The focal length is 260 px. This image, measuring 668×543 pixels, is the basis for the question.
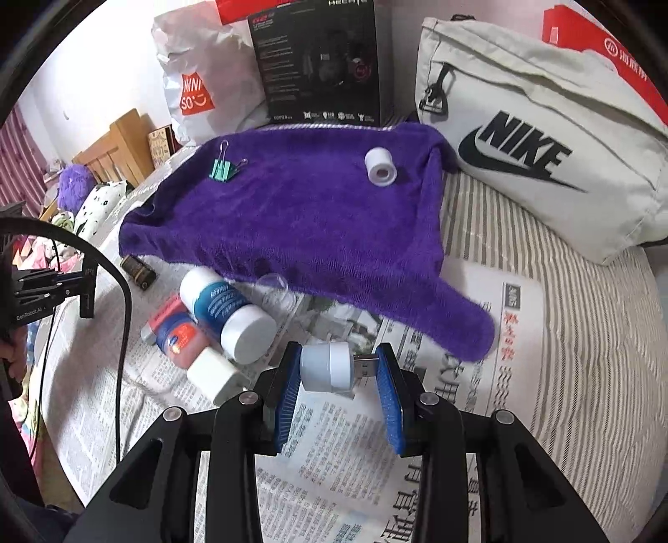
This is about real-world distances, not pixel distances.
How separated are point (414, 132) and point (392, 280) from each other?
8.18 inches

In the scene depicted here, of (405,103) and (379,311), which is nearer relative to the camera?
(379,311)

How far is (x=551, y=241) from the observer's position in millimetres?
194

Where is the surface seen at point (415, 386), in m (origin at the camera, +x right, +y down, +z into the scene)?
(0.027, 0.036, 0.083)

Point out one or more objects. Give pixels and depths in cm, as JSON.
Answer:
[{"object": "white USB plug-in lamp", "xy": [325, 367], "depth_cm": 10.2}, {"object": "white charger block", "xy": [212, 376], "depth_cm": 13.0}, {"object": "blue-and-white bottle", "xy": [227, 310], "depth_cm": 14.5}, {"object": "small blue-lidded jar", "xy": [177, 334], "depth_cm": 15.4}]

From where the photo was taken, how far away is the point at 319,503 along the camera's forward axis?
4.02 inches

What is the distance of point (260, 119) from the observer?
40.0 centimetres

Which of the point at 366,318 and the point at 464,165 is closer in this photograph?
the point at 366,318

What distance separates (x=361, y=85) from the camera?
29.9 cm

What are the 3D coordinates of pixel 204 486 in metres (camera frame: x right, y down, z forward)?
(-0.069, 0.103, 0.087)

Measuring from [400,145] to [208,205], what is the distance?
0.235 meters

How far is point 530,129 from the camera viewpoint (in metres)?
0.156

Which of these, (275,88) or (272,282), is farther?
(275,88)

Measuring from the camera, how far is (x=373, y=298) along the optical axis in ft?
0.521

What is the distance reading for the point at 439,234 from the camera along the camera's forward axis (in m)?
0.163

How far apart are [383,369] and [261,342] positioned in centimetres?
8.6

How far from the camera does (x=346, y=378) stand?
101 mm

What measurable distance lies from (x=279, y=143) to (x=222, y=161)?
8.0cm
